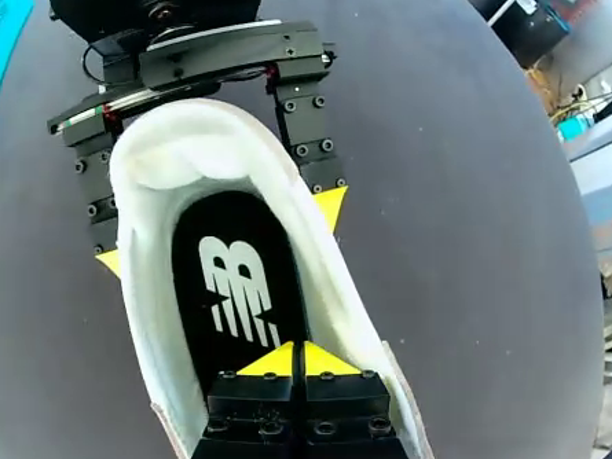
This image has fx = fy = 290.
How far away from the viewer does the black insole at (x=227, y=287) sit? Around 12.4 cm
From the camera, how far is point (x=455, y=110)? Around 22.5 cm
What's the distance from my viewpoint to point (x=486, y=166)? Around 21.8 cm
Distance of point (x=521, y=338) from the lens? Around 19.4 cm
